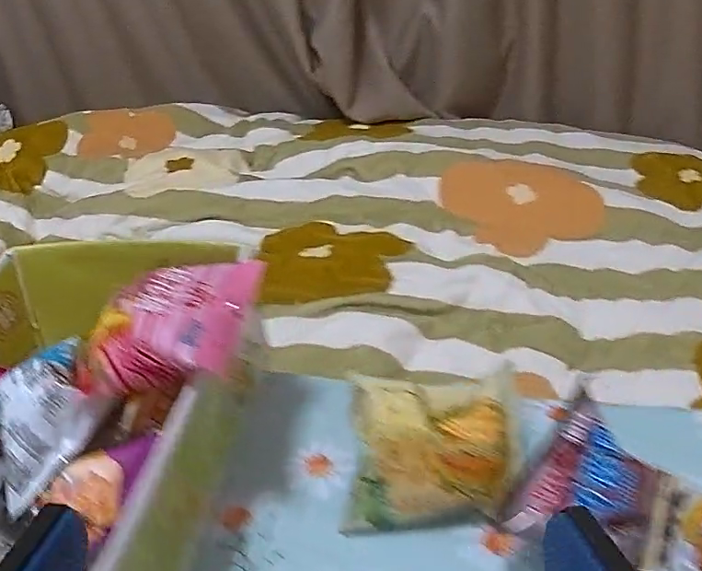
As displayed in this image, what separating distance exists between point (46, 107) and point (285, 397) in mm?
1441

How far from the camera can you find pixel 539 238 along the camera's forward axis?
870 millimetres

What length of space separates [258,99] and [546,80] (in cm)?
72.3

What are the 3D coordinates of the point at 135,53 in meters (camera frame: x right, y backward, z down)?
(-0.565, -1.368, -0.644)

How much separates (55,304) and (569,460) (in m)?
0.449

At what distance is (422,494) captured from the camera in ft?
1.115

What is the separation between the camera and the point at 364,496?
1.141 ft

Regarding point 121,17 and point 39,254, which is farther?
point 121,17

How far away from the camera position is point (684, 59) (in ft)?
3.581

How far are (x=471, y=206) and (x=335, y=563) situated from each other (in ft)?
2.323

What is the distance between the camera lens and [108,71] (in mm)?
1397

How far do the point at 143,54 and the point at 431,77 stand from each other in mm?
758

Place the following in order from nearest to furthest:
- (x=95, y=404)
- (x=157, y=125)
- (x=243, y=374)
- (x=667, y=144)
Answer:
(x=95, y=404), (x=243, y=374), (x=667, y=144), (x=157, y=125)

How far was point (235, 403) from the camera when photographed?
1.295 ft

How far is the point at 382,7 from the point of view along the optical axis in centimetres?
115.8

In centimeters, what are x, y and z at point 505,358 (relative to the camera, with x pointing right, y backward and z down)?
(19.9, -70.6, 9.1)

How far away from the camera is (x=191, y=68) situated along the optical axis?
4.575ft

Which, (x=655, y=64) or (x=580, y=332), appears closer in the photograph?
(x=580, y=332)

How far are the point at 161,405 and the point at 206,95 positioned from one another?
4.225 feet

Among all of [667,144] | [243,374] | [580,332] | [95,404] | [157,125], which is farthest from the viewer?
[157,125]

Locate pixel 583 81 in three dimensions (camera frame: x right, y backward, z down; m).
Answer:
(0.565, -1.233, -0.505)

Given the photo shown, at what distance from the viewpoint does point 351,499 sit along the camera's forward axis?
0.351m

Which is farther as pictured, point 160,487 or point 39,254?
point 39,254
